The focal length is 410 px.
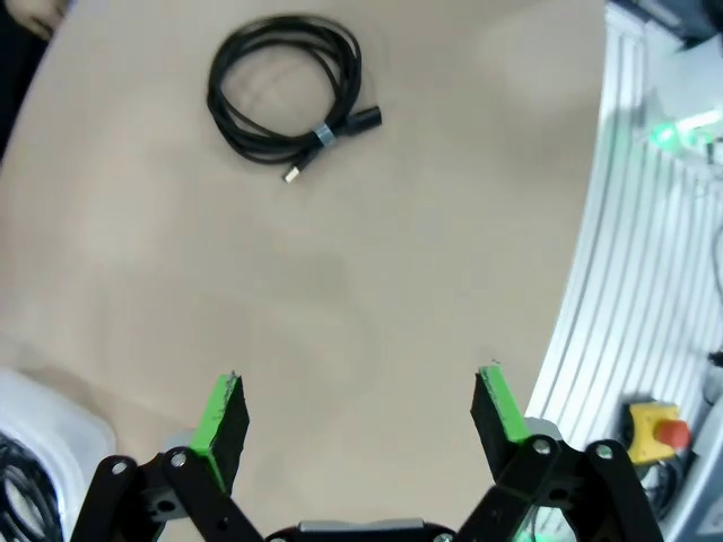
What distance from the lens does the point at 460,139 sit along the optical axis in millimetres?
329

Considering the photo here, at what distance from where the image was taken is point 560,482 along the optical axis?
8.9 cm

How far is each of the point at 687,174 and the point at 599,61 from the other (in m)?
0.308

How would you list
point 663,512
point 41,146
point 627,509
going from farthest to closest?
point 663,512
point 41,146
point 627,509

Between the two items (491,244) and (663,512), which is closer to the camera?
(491,244)

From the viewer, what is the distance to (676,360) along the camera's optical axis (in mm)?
488

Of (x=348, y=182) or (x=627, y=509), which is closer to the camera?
(x=627, y=509)

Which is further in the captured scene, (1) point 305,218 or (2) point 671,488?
(2) point 671,488

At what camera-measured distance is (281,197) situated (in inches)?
12.83

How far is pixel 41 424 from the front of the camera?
240mm

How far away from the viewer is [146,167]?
0.323 m

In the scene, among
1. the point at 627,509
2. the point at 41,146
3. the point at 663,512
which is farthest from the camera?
the point at 663,512

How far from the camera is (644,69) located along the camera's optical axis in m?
0.475

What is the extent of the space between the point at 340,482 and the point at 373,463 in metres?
0.035

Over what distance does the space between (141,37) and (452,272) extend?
0.379 metres

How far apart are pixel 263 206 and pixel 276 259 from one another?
0.148ft

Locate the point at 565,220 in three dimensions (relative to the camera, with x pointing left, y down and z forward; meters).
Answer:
(-0.183, -0.051, 0.332)

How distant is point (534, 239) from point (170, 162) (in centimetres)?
32.5

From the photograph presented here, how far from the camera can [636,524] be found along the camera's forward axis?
0.063 m

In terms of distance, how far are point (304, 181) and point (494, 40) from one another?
0.742 ft

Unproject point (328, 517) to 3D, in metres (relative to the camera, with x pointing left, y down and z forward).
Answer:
(0.030, 0.220, 0.331)

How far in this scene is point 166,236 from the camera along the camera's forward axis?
32.4cm

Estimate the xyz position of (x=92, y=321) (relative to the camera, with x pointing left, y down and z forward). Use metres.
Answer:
(0.250, 0.040, 0.323)
